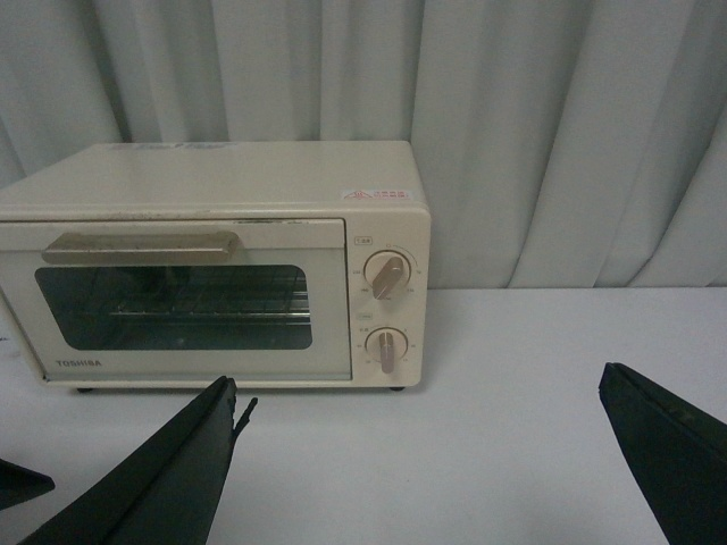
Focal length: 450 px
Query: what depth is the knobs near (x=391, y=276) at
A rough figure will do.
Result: 35 cm
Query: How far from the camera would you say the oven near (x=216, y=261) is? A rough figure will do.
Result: 32 cm
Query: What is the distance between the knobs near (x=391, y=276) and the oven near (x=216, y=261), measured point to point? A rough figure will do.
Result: 13 cm
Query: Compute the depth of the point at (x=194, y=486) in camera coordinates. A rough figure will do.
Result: 8 cm
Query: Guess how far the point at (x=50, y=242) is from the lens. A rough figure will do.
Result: 34 cm
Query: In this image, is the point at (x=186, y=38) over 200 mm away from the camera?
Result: yes
